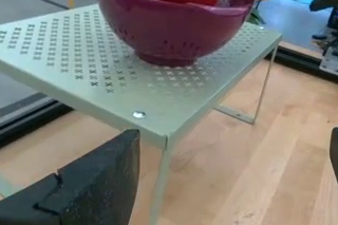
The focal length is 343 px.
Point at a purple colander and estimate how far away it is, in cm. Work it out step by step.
Pixel: (178, 29)
Opposite edges: (101, 12), (232, 36)
Apparent span = sqrt((232 - 101)**2 + (36 - 12)**2) = 133 px
Physical span ~ 11.2 cm
Distance = focal length * physical span / apparent span = 343 * 11.2 / 133 = 28.9 cm
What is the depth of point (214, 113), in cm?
55.6
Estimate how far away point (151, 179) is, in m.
0.40
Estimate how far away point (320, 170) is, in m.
0.47
